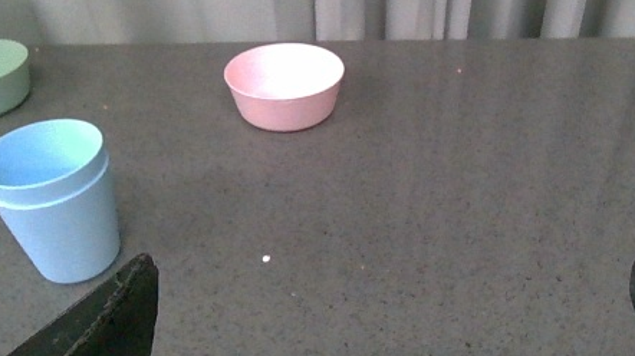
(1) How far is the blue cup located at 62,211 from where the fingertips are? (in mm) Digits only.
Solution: 325
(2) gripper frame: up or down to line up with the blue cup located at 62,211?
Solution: down
